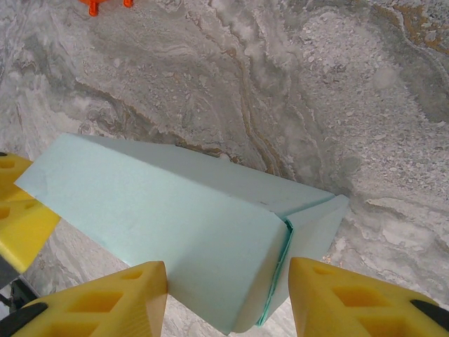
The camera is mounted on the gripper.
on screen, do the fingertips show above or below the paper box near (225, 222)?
The fingertips appear below the paper box near (225, 222) in the image.
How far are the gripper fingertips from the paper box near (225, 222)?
Something like 1.7 cm.
